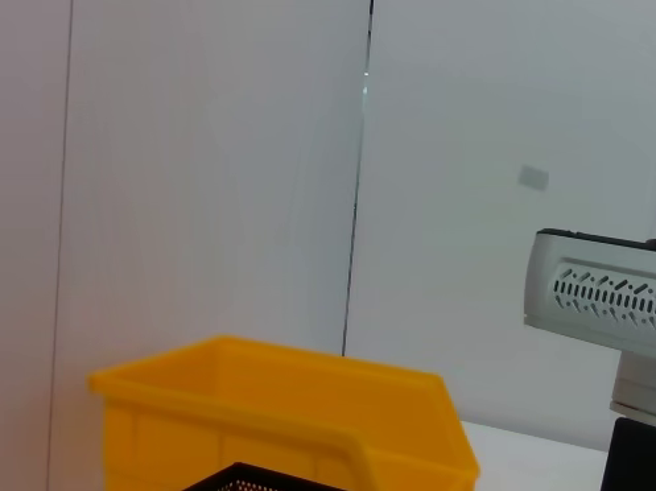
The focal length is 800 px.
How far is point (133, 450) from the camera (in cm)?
49.1
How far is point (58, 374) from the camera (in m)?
0.54
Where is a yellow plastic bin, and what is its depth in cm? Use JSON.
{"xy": [256, 388], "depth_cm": 59.7}
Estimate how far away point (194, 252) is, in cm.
65.2
